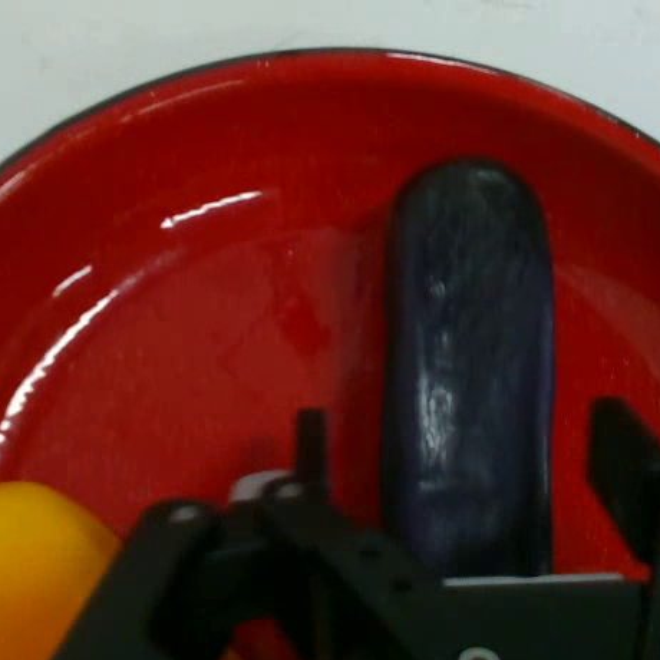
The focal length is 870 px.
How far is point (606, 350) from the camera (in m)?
0.222
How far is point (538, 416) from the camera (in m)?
0.181
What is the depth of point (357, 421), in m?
0.210
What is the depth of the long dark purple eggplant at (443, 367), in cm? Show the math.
Actual span ≈ 3.6 cm
Opposite edges: (384, 367), (554, 369)
Apparent span = sqrt((554 - 384)^2 + (369 - 367)^2) = 170 px
Depth = focal length * actual span / apparent span = 870 * 3.6 / 170 = 18.4 cm
